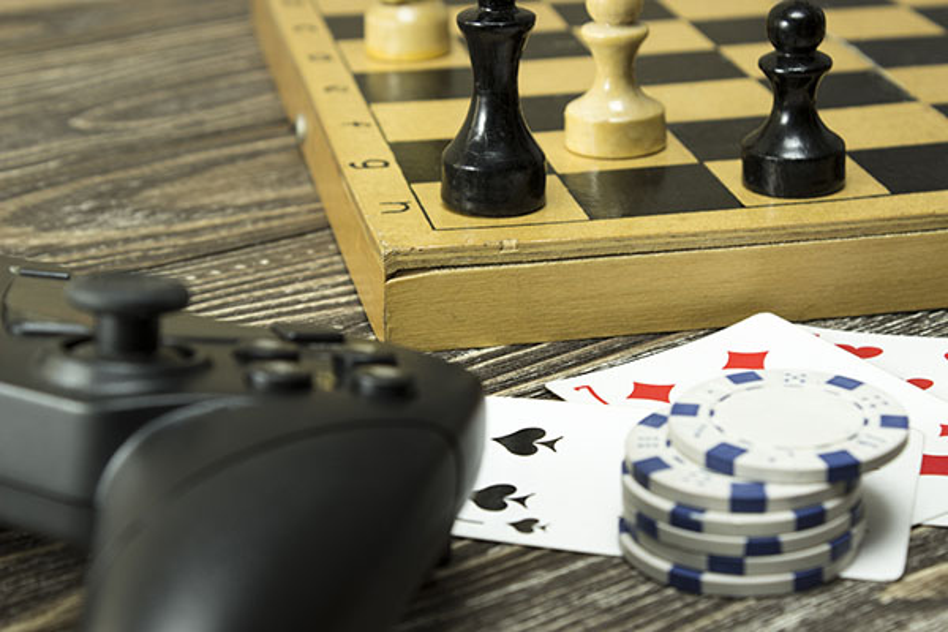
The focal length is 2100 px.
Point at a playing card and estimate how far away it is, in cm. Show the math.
Position in the image: (585, 485)
Endpoints: (481, 470), (907, 520)
Size in pixels = √((907 - 481)² + (520 - 470)²) = 429 px
True size ≈ 7.6 cm
Depth = focal length × true size / size in pixels = 2100 × 7.6 / 429 = 37.2 cm
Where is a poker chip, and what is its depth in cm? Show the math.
Position in the image: (724, 580)
Endpoints: (623, 555), (838, 574)
Size in pixels = √((838 - 623)² + (574 - 555)²) = 216 px
True size ≈ 3.5 cm
Depth = focal length × true size / size in pixels = 2100 × 3.5 / 216 = 34.0 cm
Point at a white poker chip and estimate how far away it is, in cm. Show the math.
Position in the image: (789, 427)
Endpoints: (669, 424), (906, 430)
Size in pixels = √((906 - 669)² + (430 - 424)²) = 237 px
True size ≈ 3.8 cm
Depth = focal length × true size / size in pixels = 2100 × 3.8 / 237 = 33.7 cm
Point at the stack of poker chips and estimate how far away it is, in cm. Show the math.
Position in the image: (756, 481)
Endpoints: (620, 544), (904, 414)
Size in pixels = √((904 - 620)² + (544 - 414)²) = 312 px
True size ≈ 5.0 cm
Depth = focal length × true size / size in pixels = 2100 × 5.0 / 312 = 33.7 cm
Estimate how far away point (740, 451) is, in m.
0.333
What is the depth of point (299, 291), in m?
0.464
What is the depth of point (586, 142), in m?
0.500
